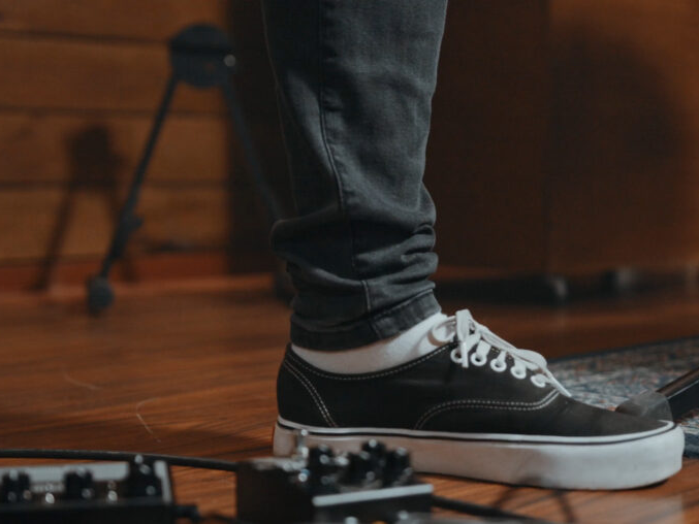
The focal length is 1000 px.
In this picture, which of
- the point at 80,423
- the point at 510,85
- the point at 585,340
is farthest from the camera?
the point at 510,85

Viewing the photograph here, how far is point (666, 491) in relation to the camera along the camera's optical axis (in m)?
0.67

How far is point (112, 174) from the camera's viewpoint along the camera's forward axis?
2.25 m

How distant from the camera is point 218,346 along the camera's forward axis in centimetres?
142

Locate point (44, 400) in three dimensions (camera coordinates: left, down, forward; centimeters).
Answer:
(31, 14, 105)

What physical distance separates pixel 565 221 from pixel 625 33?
0.38 m

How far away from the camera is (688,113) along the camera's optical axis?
1.97 metres

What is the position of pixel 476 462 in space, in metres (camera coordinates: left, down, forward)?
(-0.09, 0.14, 0.70)

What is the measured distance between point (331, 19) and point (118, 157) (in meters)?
1.66

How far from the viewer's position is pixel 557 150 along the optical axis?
1749mm

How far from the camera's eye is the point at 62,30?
2.15m

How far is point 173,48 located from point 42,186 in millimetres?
445

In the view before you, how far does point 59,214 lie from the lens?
2181 mm

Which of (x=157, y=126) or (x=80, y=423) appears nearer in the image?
(x=80, y=423)

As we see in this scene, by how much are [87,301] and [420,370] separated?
4.37ft

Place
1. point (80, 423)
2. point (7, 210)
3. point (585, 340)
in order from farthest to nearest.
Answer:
point (7, 210) > point (585, 340) > point (80, 423)

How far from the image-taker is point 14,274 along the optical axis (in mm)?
2122

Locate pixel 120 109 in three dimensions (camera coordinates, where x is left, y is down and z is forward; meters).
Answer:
(0.51, -0.34, 2.25)

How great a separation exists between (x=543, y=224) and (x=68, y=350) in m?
0.83

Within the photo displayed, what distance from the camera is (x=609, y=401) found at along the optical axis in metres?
0.95

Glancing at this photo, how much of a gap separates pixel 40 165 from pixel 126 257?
0.90ft

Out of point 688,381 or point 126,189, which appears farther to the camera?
point 126,189

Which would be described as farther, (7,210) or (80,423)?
(7,210)
